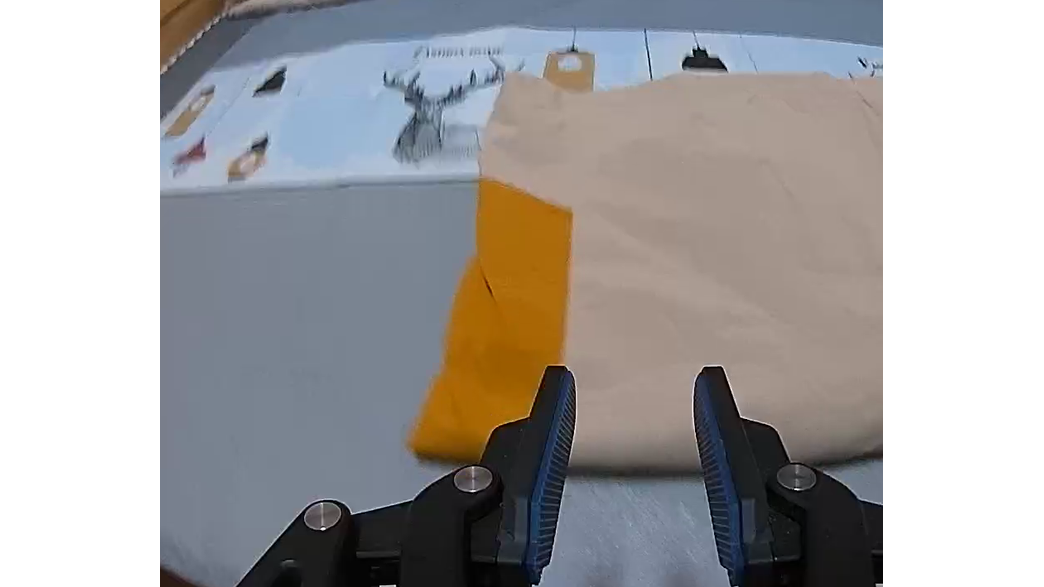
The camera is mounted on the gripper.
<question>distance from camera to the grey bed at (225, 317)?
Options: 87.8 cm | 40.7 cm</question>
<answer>40.7 cm</answer>
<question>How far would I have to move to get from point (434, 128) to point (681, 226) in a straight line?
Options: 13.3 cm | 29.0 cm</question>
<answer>29.0 cm</answer>
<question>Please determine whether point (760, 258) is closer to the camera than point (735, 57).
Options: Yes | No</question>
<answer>Yes</answer>
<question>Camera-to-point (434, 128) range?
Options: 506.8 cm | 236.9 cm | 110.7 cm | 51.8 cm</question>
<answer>51.8 cm</answer>
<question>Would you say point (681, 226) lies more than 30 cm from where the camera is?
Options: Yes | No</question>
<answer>Yes</answer>
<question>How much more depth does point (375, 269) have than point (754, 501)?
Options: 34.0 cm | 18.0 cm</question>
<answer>34.0 cm</answer>
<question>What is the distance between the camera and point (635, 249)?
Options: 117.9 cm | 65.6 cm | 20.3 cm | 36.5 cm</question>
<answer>36.5 cm</answer>
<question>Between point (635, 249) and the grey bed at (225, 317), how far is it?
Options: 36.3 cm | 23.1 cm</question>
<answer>36.3 cm</answer>
